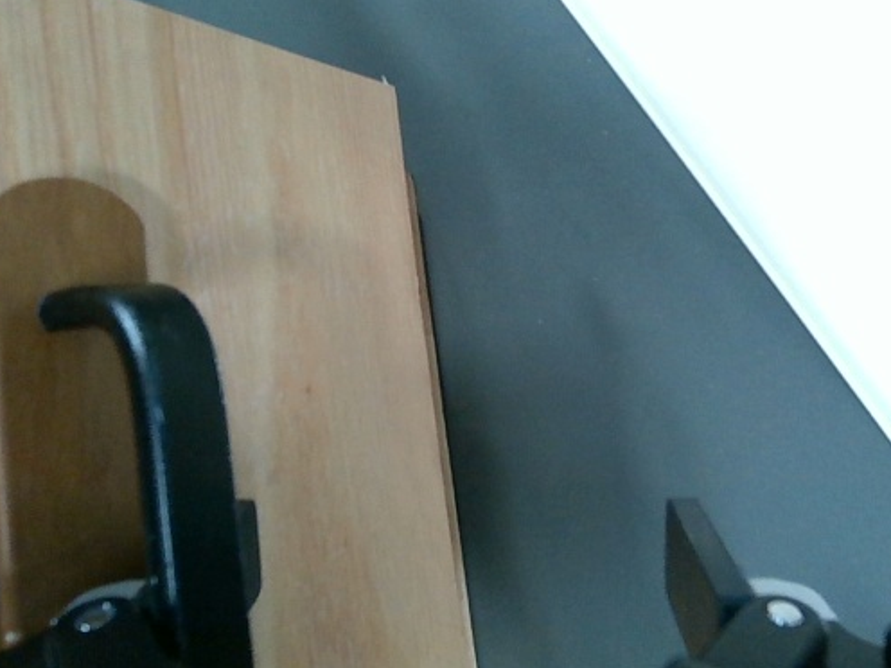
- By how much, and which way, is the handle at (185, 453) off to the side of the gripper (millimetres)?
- 40 mm left
